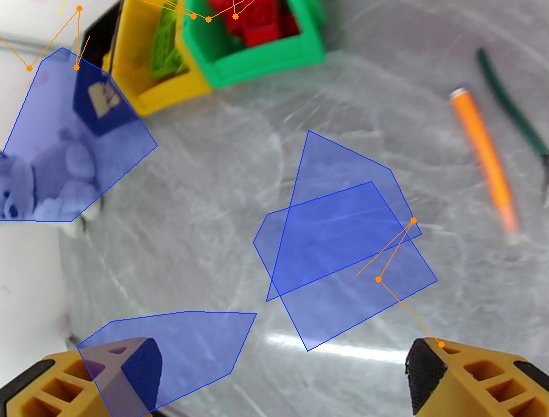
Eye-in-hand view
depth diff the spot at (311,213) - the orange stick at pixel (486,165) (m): 0.085
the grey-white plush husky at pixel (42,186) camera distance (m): 0.376
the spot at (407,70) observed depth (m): 0.239
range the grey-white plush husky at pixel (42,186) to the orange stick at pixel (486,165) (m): 0.547
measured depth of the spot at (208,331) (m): 0.359
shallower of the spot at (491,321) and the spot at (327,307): spot at (491,321)
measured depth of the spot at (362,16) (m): 0.253
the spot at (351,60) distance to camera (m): 0.262
